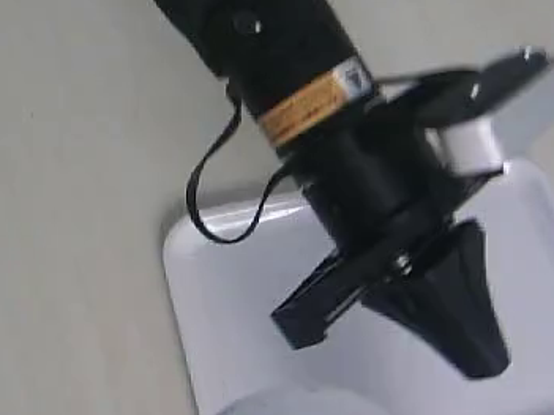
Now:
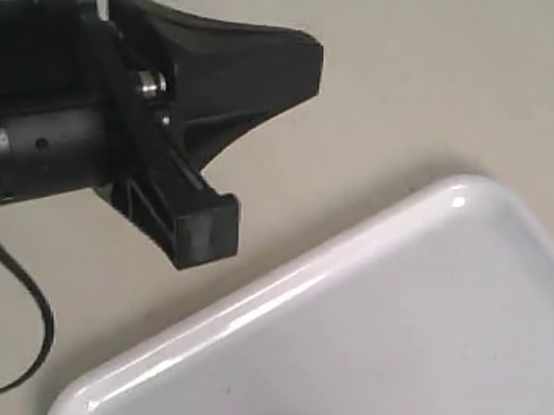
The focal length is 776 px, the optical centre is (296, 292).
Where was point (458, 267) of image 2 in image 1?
[492, 214]
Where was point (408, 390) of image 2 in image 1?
hidden
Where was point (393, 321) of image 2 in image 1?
hidden
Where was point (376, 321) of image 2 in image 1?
hidden
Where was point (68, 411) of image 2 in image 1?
[185, 231]
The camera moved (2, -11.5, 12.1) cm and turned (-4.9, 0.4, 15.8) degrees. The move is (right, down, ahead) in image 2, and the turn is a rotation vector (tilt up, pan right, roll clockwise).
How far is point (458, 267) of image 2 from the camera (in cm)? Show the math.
In image 1: (492, 214)
Lens distortion: small
Without the rotation = (492, 214) rotated by (4.9, -0.4, -15.8) degrees = (451, 97)
Disparity in y = 97 − 267 = -170 px
Pixels from centre = 97 − 292 = -195 px
Depth = (focal length × move down − pixels from centre × move ahead) ÷ disparity = (776 × (-11.5) − (-195) × 12.1) ÷ (-170) = (-8924 − (-2359.5)) ÷ (-170) = -6564.5 ÷ (-170) = 38.6 cm
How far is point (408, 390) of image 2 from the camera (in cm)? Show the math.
In image 1: hidden, so can't triangulate
Depth by eye ≈ 37.2 cm
